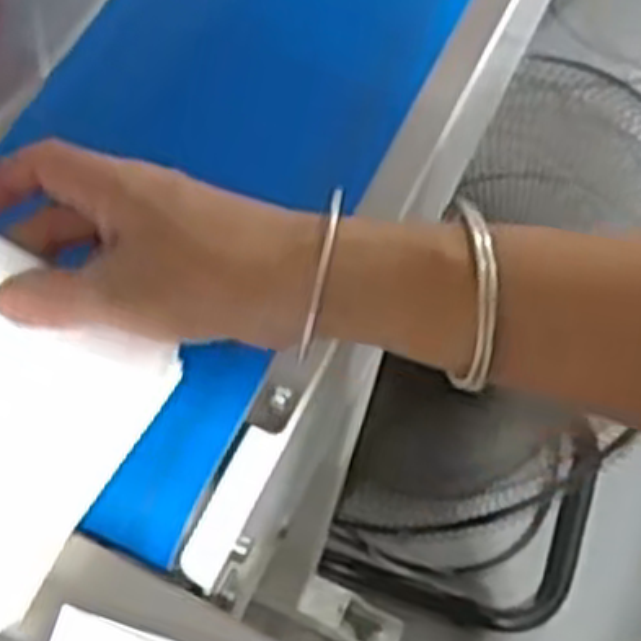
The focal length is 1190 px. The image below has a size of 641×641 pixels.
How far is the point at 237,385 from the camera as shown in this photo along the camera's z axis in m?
0.46

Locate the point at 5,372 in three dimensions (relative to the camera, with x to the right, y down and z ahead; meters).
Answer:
(-0.119, 0.020, 0.446)

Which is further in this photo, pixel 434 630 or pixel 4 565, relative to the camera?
pixel 434 630

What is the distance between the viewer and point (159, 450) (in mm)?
459

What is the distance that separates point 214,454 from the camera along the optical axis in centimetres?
46.6

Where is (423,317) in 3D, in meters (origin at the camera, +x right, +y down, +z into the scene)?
(0.034, -0.001, 0.400)

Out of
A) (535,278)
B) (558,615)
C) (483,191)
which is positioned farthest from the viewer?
(558,615)

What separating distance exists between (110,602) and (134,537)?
3.3 centimetres

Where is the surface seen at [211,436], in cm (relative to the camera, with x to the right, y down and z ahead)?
(-4.3, 4.5, 46.5)

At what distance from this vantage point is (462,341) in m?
0.40

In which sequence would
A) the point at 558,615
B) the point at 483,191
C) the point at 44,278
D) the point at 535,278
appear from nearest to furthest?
1. the point at 535,278
2. the point at 44,278
3. the point at 483,191
4. the point at 558,615

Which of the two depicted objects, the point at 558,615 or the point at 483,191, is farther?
the point at 558,615

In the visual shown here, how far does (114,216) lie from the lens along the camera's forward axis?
0.42m

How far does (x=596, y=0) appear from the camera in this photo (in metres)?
1.71

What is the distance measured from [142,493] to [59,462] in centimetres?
3.6

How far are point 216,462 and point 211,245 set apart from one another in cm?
10.4

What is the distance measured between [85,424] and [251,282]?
0.320ft

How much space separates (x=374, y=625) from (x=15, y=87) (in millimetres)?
822

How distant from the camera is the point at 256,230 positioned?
39.8cm

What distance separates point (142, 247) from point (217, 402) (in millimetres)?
81

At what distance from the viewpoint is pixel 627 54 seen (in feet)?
5.60

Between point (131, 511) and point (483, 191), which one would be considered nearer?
point (131, 511)

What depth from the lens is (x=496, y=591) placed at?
4.466 ft
